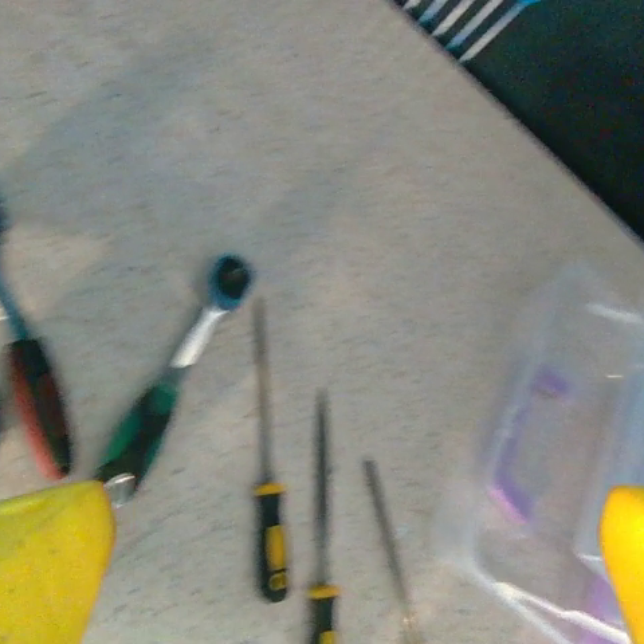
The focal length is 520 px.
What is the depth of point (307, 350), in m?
0.34
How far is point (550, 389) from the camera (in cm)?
45.0
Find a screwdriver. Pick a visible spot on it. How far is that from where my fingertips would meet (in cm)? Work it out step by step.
Where the fingertips would meet: at (354, 513), depth ≈ 9.3 cm
Screwdriver: at (271, 556), depth ≈ 27.8 cm
Forward = object depth − fingertip depth = 27.8 − 9.3 = 18.5 cm
Right of the fingertips ≈ -4.2 cm
Down from the fingertips ≈ 9.1 cm
Distance = √(forward² + right² + down²) = √(18.5² + (-4.2)² + 9.1²) = 21.0 cm
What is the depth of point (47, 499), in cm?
8.1
